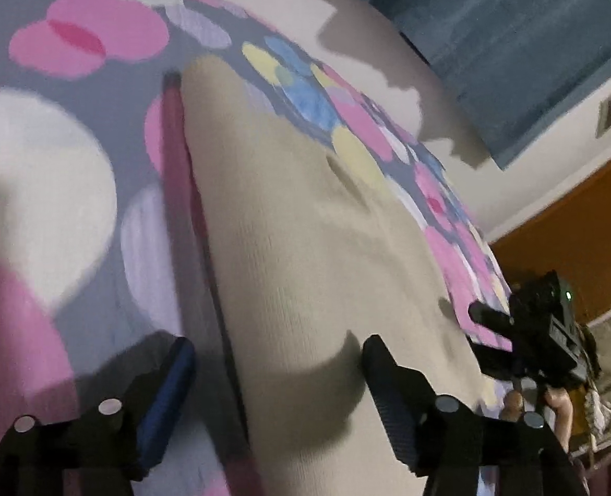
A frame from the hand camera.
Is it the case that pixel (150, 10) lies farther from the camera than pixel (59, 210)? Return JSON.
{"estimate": true}
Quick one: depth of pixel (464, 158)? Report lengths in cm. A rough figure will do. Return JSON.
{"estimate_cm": 114}
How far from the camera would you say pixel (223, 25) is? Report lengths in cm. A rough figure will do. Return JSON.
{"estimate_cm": 32}
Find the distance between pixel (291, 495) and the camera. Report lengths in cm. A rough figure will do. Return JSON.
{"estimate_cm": 9}
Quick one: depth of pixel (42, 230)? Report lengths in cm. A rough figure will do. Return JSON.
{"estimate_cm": 9}
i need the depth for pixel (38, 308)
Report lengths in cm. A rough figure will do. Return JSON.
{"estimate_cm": 8}
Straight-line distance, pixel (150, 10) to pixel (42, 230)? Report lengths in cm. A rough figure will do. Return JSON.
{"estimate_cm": 27}
